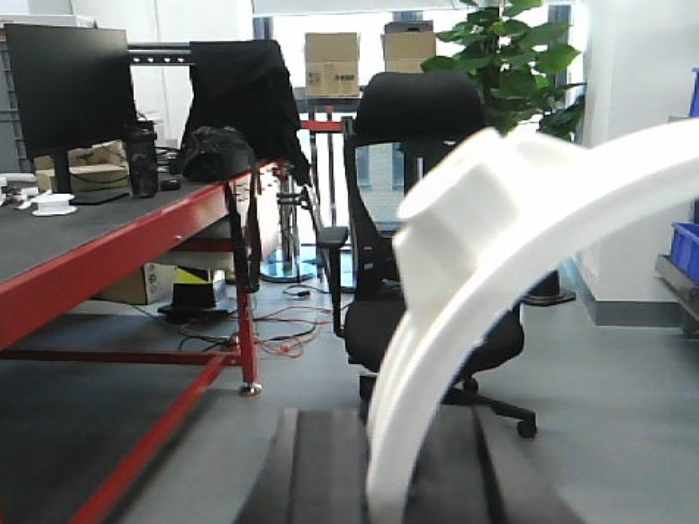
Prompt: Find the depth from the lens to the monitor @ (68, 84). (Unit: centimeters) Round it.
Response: It's about 190 cm away.

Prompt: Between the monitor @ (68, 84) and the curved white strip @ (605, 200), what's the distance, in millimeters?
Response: About 2015 mm.

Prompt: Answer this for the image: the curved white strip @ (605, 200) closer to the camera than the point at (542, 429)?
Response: yes

